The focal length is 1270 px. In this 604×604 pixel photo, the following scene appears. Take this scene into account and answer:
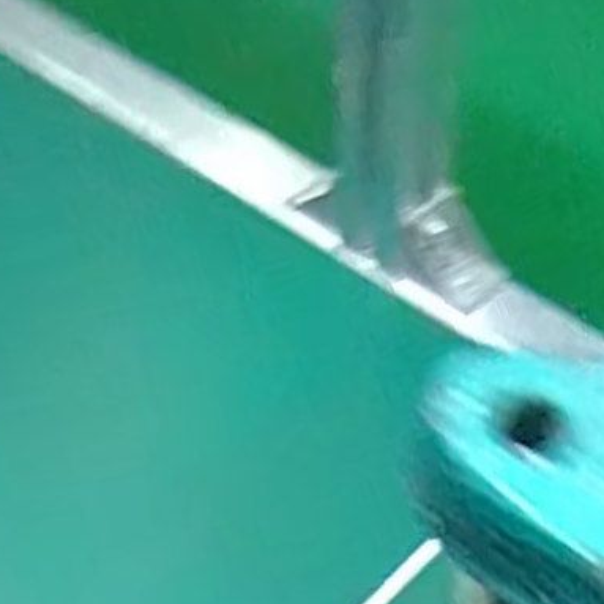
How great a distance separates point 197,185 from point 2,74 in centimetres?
13.6

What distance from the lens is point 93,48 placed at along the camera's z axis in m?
0.708

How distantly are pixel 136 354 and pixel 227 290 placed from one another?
0.066 m

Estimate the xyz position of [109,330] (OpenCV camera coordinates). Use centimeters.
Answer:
(-10.7, 1.6, 71.8)

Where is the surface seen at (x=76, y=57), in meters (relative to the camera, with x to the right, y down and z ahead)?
(-0.123, -0.134, 0.712)

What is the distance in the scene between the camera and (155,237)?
0.705m

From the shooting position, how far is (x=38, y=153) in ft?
2.339

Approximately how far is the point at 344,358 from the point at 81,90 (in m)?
0.209

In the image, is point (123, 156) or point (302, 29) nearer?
point (123, 156)

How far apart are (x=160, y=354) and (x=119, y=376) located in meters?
0.026

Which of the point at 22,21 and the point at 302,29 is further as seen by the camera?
the point at 302,29

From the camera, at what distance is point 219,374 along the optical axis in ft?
2.345

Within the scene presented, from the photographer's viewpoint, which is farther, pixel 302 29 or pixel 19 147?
pixel 302 29

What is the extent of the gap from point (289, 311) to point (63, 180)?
145mm

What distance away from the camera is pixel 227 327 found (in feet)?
2.326

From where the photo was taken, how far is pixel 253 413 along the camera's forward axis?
713mm

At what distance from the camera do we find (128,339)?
2.360 feet

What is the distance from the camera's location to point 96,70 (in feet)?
2.347

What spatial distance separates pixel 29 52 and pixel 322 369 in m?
0.241

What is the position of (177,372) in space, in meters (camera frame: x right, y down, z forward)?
(-0.070, 0.040, 0.720)

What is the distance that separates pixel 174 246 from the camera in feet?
2.302
